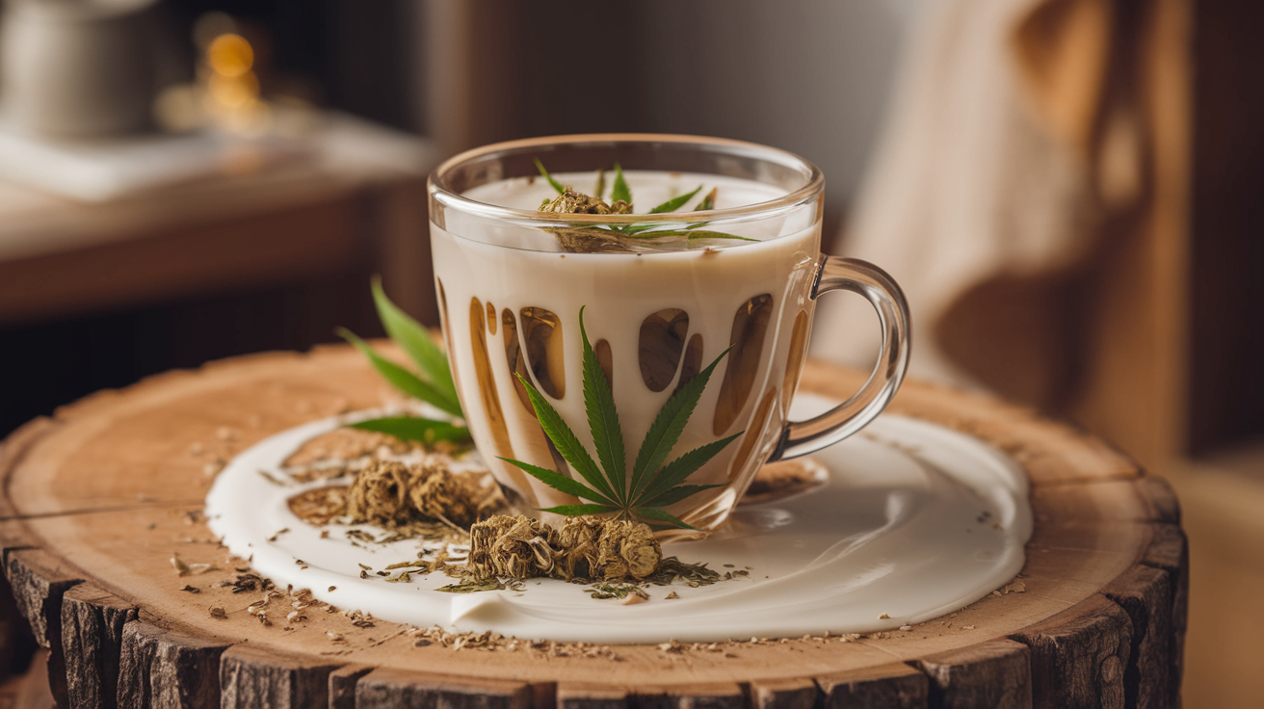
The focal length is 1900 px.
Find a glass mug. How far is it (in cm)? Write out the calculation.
Pixel: (645, 312)
Edge pixels: (436, 282), (907, 351)
Size in pixels = √((907 − 436)² + (351 − 282)²) = 476 px
Real size ≈ 10.8 cm
Depth = focal length × real size / size in pixels = 1900 × 10.8 / 476 = 43.1 cm
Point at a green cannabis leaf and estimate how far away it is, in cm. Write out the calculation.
Pixel: (612, 453)
Edge pixels: (503, 458), (721, 485)
Size in pixels = √((721 − 503)² + (485 − 458)²) = 220 px
Real size ≈ 4.9 cm
Depth = focal length × real size / size in pixels = 1900 × 4.9 / 220 = 42.3 cm
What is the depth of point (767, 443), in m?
0.461
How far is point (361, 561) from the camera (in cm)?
43.2
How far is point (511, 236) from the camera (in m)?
0.420
